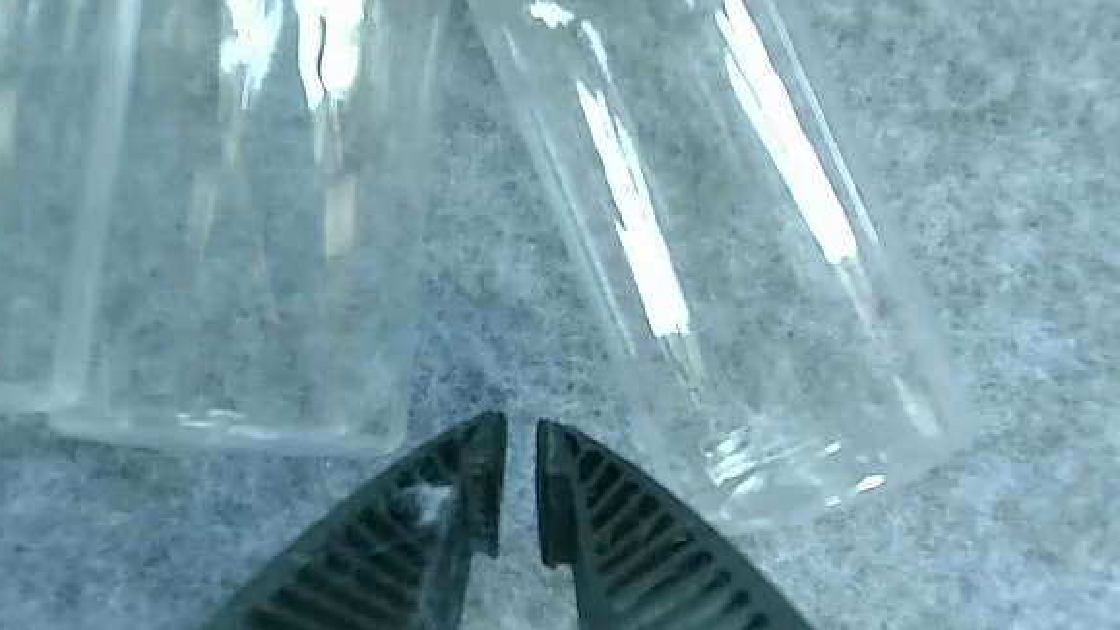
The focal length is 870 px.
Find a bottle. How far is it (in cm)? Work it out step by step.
Pixel: (758, 305)
Edge pixels: (553, 205), (833, 97)
Size in pixels = sqrt((833 - 553)^2 + (205 - 97)^2) = 300 px
Physical size ≈ 5.0 cm
Distance = focal length * physical size / size in pixels = 870 * 5.0 / 300 = 14.5 cm
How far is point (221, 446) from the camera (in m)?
0.13
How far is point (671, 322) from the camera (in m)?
0.14
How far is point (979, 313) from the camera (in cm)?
14.3
